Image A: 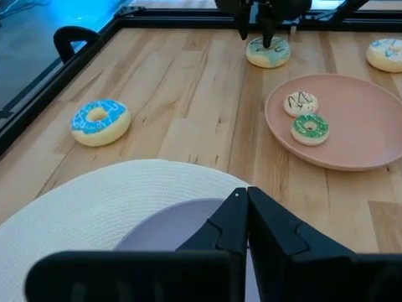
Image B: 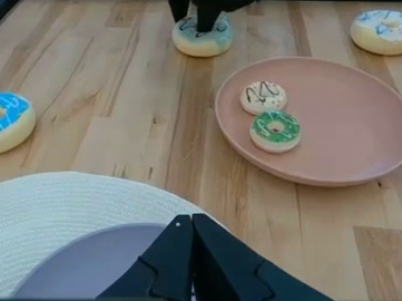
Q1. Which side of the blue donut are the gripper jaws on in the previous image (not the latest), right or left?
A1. right

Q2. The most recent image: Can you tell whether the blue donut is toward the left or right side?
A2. left

